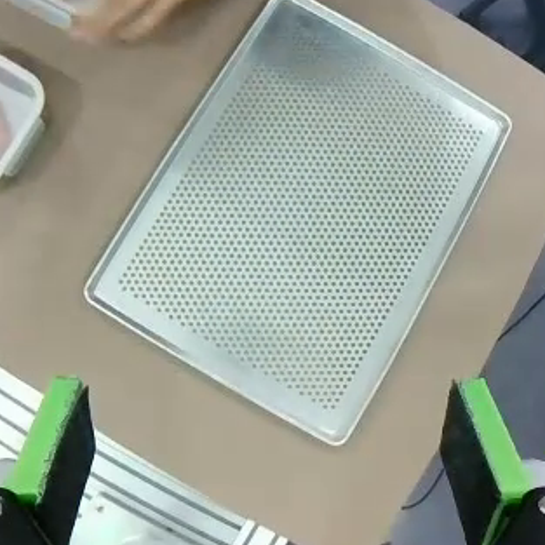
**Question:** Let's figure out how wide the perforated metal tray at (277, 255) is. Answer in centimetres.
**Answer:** 30.8 cm

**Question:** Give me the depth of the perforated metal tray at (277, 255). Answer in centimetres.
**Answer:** 64.4 cm

